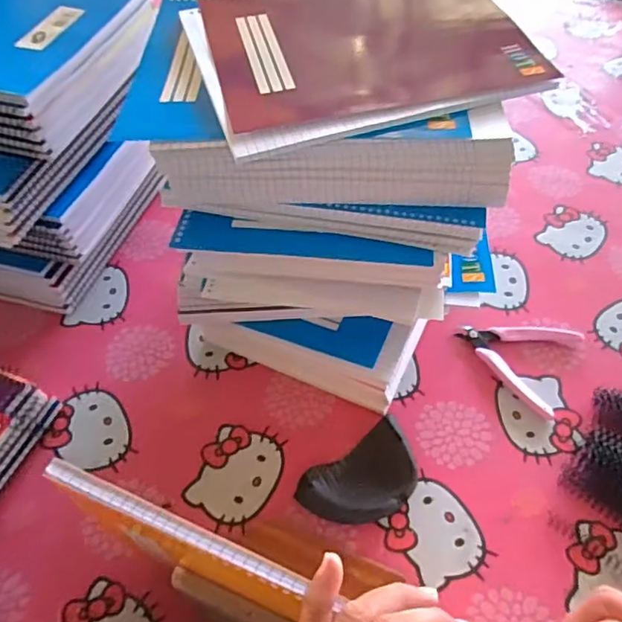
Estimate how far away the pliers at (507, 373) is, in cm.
55.5
